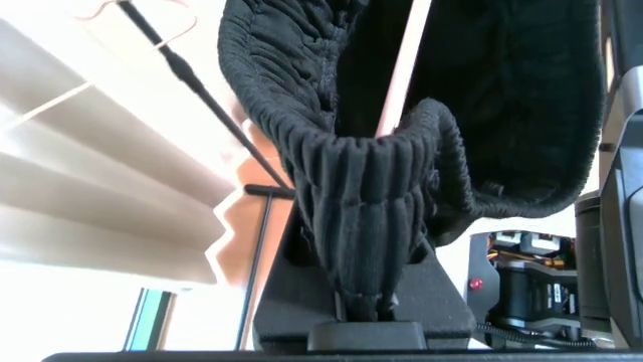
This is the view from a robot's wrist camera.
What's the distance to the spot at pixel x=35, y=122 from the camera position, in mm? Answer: 644 mm.
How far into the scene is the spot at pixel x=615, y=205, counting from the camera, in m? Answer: 0.342 m.
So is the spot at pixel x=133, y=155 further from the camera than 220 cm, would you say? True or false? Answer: False.
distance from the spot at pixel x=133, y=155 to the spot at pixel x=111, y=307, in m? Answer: 0.645 m.
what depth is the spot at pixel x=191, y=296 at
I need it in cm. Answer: 126.7 cm.
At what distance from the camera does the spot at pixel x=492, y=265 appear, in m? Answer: 0.907 m.
